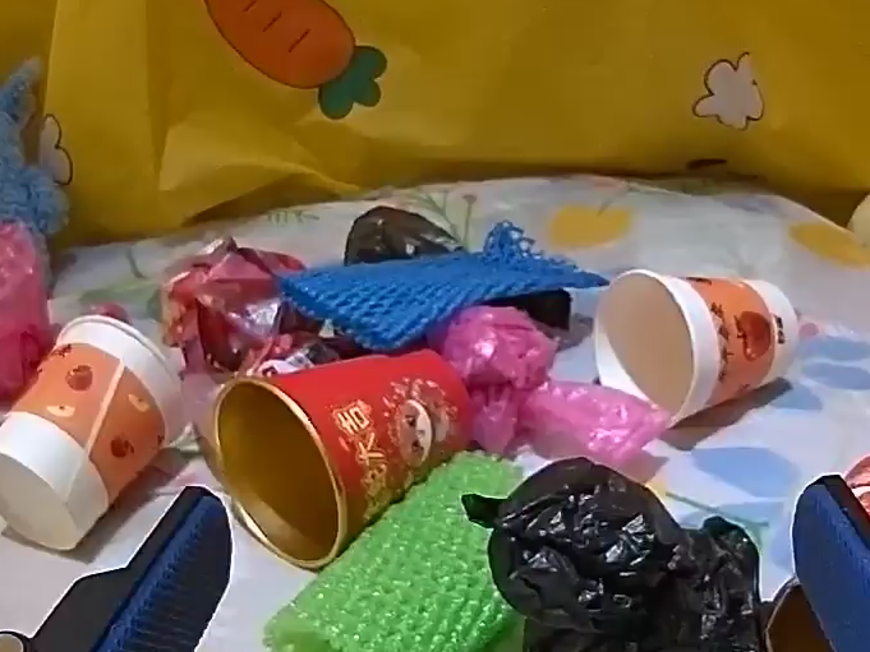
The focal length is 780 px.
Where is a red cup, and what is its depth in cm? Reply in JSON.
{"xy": [334, 429], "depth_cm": 25.0}
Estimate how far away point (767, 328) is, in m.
0.351
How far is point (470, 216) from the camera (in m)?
0.589
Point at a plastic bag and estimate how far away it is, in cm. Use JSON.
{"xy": [639, 613], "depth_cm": 18.7}
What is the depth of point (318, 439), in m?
0.243
